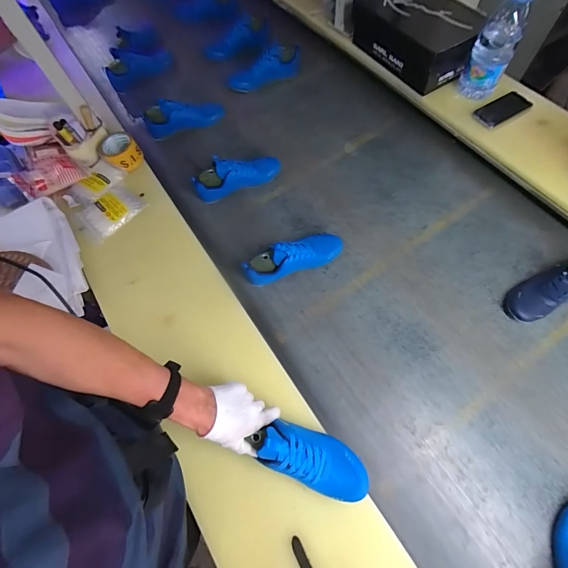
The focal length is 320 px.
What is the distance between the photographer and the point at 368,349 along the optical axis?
704 millimetres

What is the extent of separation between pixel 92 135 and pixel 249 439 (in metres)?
0.858

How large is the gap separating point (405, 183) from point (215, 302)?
627mm

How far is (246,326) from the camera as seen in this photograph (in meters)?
0.681

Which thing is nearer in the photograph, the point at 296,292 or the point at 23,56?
the point at 296,292

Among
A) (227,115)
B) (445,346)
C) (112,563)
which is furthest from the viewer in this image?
(227,115)

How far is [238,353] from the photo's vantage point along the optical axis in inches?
26.27

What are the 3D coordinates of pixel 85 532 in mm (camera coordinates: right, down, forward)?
(-155, 195, 250)

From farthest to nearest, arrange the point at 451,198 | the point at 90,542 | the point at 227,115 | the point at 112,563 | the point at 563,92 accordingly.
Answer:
the point at 563,92, the point at 227,115, the point at 451,198, the point at 112,563, the point at 90,542

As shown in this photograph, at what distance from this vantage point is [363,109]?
1.050 meters

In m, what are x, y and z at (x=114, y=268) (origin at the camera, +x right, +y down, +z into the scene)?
(-0.403, -0.038, 0.761)

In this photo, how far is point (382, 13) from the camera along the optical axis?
1131mm

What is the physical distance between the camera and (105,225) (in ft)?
2.583

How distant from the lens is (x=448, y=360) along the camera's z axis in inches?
27.23

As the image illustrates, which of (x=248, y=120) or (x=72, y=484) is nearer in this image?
(x=72, y=484)

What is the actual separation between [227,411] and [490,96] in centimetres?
117.4

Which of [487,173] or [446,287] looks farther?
[487,173]

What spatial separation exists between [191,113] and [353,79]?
1.848ft

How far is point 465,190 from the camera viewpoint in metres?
0.895

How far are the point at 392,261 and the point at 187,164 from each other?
710 mm

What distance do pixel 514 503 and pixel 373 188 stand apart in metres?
0.754

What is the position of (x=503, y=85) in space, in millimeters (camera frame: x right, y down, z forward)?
(687, -620, 999)

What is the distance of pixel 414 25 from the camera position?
3.822ft
